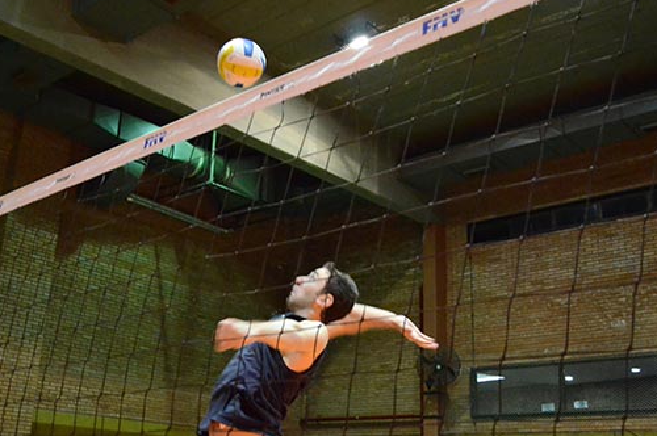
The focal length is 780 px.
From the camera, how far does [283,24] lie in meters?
8.98

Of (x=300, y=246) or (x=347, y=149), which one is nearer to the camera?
(x=347, y=149)

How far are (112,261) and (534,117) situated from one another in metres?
6.49

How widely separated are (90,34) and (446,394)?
7065mm

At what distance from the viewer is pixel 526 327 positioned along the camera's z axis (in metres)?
11.1

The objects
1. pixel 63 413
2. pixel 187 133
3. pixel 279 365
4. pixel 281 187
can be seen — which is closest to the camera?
pixel 279 365

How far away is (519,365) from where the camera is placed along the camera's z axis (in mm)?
11022

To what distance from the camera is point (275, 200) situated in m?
13.0

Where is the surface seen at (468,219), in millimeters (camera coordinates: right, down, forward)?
(2197, 31, 12379)

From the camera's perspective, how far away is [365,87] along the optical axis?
10039mm

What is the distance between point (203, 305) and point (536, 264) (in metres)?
5.33

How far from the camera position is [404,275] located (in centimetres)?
1270

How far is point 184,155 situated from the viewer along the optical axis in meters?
11.0

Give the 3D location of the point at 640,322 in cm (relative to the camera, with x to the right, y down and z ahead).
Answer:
(400, 134, 1018)

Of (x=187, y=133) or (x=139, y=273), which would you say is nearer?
(x=187, y=133)

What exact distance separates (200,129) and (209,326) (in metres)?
8.84

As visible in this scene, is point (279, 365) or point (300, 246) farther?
point (300, 246)

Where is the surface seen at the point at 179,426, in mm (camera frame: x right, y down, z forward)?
(-2328, 3251, 12120)

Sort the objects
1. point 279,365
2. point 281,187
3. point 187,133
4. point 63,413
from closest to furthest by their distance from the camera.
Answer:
point 279,365 → point 187,133 → point 63,413 → point 281,187

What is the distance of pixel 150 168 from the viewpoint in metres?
11.8

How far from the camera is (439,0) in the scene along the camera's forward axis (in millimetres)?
8509

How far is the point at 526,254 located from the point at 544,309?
841 mm

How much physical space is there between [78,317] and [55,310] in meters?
0.35
